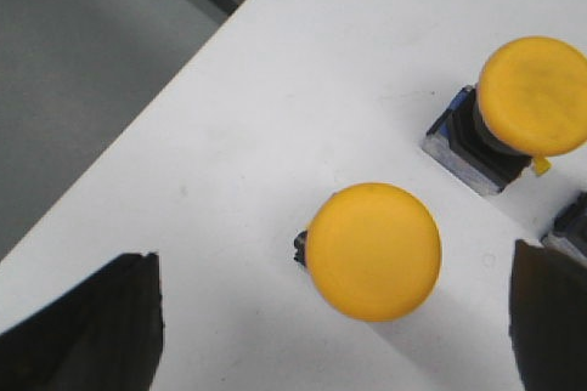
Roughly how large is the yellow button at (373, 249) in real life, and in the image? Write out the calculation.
True size ≈ 3.7 cm
Edge pixels: (373, 183), (373, 319)
Size in the image = 319 − 183 = 136 px
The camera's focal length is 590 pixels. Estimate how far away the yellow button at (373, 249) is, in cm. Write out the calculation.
Distance = focal length × true size ÷ size in the image = 590 × 3.7 ÷ 136 = 16.1 cm
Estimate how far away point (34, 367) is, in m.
0.07
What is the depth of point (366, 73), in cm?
25.8
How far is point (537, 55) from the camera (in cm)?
18.4
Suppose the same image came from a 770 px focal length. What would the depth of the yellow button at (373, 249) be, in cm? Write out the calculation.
Distance = focal length × true size ÷ size in the image = 770 × 3.7 ÷ 136 = 20.9 cm
